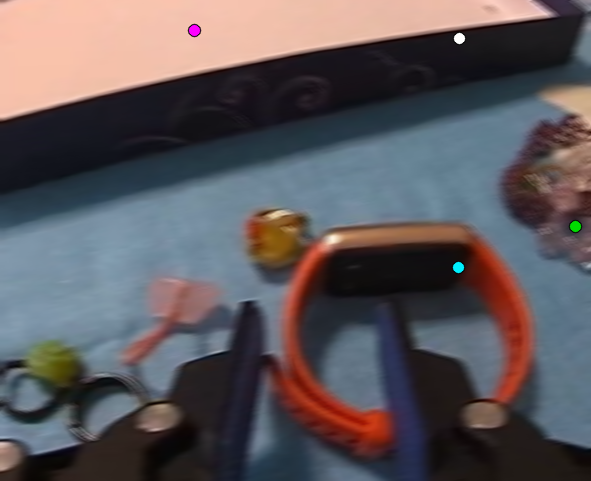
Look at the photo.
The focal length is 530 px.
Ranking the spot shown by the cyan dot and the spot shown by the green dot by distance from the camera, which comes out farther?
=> The spot shown by the green dot
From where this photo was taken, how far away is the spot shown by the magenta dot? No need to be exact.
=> 0.24 m
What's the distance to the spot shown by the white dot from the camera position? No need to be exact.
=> 0.20 m
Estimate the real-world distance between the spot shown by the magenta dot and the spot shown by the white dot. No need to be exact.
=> 0.13 m
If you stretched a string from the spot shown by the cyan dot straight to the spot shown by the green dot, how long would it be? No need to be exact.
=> 0.06 m
